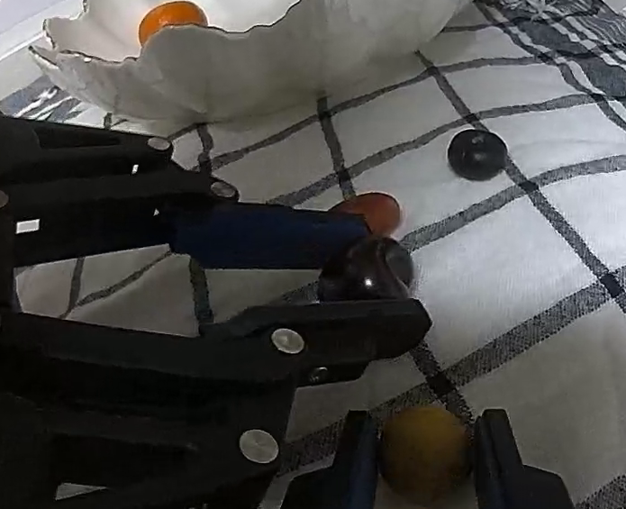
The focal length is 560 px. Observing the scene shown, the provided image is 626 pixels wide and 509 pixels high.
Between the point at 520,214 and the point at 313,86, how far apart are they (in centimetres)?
11.8

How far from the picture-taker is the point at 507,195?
189 millimetres

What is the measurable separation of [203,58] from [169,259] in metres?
0.080

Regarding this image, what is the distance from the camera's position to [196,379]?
0.098 meters

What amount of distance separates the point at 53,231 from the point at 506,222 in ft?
0.457

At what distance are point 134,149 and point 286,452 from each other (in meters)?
0.092

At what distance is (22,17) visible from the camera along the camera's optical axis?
1.404ft

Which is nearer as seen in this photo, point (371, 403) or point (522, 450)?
point (522, 450)

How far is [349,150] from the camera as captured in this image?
9.17 inches

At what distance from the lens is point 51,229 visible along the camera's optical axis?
12.6 cm

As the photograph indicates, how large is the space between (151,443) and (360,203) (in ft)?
0.393

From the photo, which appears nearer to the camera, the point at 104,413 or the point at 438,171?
the point at 104,413

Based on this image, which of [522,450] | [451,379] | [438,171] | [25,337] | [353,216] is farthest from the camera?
[438,171]

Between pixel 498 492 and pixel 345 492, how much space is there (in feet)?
0.087

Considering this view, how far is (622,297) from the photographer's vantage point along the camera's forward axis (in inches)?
5.67

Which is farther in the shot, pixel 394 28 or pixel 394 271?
pixel 394 28

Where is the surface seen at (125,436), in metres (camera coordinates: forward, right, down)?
(0.083, -0.031, 0.028)

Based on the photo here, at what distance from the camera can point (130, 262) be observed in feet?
0.715

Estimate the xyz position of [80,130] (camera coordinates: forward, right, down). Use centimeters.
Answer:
(14.7, -6.8, -3.5)

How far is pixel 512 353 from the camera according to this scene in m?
0.142

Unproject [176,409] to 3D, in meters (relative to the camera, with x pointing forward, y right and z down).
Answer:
(0.098, -0.026, 0.028)

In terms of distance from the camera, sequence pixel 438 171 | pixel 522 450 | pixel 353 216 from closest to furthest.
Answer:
pixel 522 450
pixel 353 216
pixel 438 171

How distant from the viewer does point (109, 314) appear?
0.198 metres
